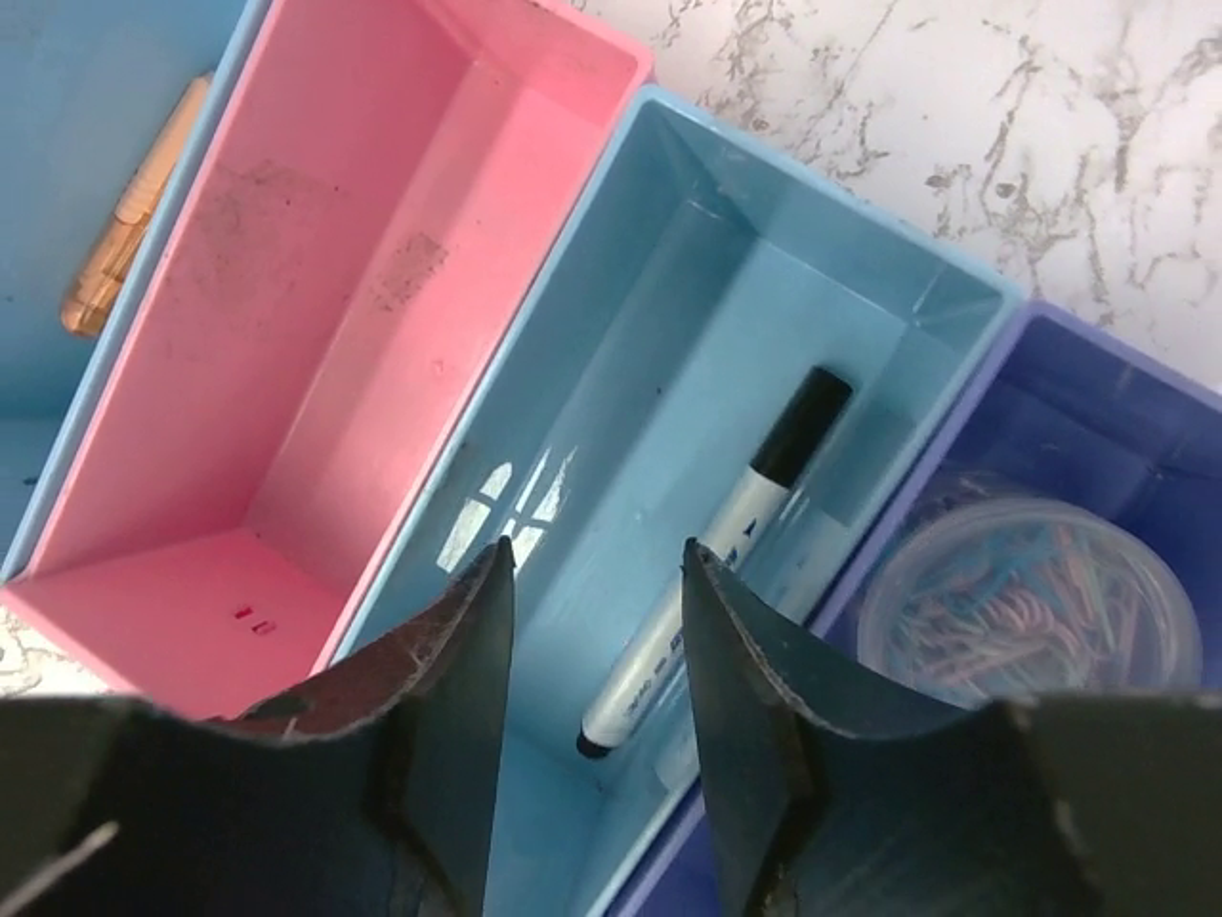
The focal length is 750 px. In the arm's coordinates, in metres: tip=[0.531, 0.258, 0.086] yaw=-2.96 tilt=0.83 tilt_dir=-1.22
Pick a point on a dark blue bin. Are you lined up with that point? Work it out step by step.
Dark blue bin: pixel (1121, 409)
Where the gripper would land if lowered vertically: (638, 525)
Error right in the image ≈ 0.103 m
Error up in the image ≈ 0.031 m
Image right, in the arm's axes = (cos(yaw), sin(yaw)) = (cos(-2.96), sin(-2.96)) = (-0.984, -0.181)
Image up, in the arm's axes = (-sin(yaw), cos(yaw)) = (0.181, -0.984)
Move = error right * image right + error up * image up = 0.103 * (-0.984, -0.181) + 0.031 * (0.181, -0.984) = (-0.096, -0.049) m
New position = tip + move = (0.531, 0.258) + (-0.096, -0.049) = (0.435, 0.209) m
Length of the move = sqrt((-0.096)^2 + (-0.049)^2) = 0.108 m
Lined up (within 0.02 m)? 0.108 >= 0.02, so no
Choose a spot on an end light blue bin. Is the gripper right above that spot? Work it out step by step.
End light blue bin: pixel (711, 272)
Where the gripper would land if lowered vertically: (638, 525)
Error right in the image ≈ 0.021 m
Error up in the image ≈ 0.067 m
Image right, in the arm's axes = (cos(yaw), sin(yaw)) = (cos(-2.96), sin(-2.96)) = (-0.984, -0.181)
Image up, in the arm's axes = (-sin(yaw), cos(yaw)) = (0.181, -0.984)
Move = error right * image right + error up * image up = 0.021 * (-0.984, -0.181) + 0.067 * (0.181, -0.984) = (-0.009, -0.070) m
New position = tip + move = (0.531, 0.258) + (-0.009, -0.070) = (0.522, 0.188) m
Length of the move = sqrt((-0.009)^2 + (-0.070)^2) = 0.071 m
Lined up (within 0.02 m)? 0.071 >= 0.02, so no
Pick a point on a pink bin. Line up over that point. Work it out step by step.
Pink bin: pixel (405, 151)
Where the gripper would land if lowered vertically: (638, 525)
Error right in the image ≈ -0.062 m
Error up in the image ≈ 0.102 m
Image right, in the arm's axes = (cos(yaw), sin(yaw)) = (cos(-2.96), sin(-2.96)) = (-0.984, -0.181)
Image up, in the arm's axes = (-sin(yaw), cos(yaw)) = (0.181, -0.984)
Move = error right * image right + error up * image up = -0.062 * (-0.984, -0.181) + 0.102 * (0.181, -0.984) = (0.079, -0.089) m
New position = tip + move = (0.531, 0.258) + (0.079, -0.089) = (0.610, 0.169) m
Length of the move = sqrt(0.079^2 + (-0.089)^2) = 0.119 m
Lined up to begin with (within 0.02 m)? 0.119 >= 0.02, so no
